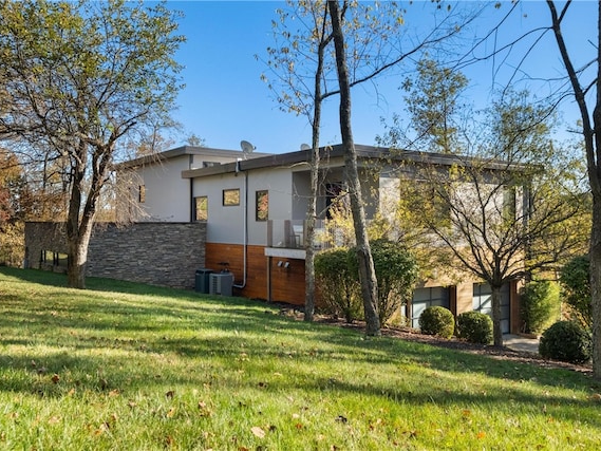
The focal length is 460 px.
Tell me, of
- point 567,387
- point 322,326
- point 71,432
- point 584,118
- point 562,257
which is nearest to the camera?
point 71,432

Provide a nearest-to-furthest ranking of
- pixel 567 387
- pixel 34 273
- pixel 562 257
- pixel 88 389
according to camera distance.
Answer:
1. pixel 88 389
2. pixel 567 387
3. pixel 562 257
4. pixel 34 273

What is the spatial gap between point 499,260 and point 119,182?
11.1 m

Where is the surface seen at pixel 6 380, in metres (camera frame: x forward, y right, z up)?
(3.48, -2.18, -1.16)

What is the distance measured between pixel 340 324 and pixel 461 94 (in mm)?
6437

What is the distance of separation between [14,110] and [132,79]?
2387mm

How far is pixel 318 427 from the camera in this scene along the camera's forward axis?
3.05 meters

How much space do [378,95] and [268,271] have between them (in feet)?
28.7

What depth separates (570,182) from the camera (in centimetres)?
1162

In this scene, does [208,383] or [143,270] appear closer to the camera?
[208,383]

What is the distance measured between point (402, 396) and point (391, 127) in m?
9.40

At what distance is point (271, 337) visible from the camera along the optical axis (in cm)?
649

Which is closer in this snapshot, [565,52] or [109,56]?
[565,52]

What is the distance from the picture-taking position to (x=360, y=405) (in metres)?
3.59

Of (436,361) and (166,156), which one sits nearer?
(436,361)

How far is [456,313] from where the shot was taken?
54.0 feet

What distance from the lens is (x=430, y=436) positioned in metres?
3.07

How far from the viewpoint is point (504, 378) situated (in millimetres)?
5561

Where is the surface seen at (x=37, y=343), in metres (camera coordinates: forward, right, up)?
(4.87, -2.74, -1.23)

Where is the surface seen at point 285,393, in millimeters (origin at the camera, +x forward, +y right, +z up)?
(3736, -118, -1350)

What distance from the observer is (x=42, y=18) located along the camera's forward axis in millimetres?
8385

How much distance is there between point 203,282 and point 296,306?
5.14 metres

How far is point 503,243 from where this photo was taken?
37.9 feet
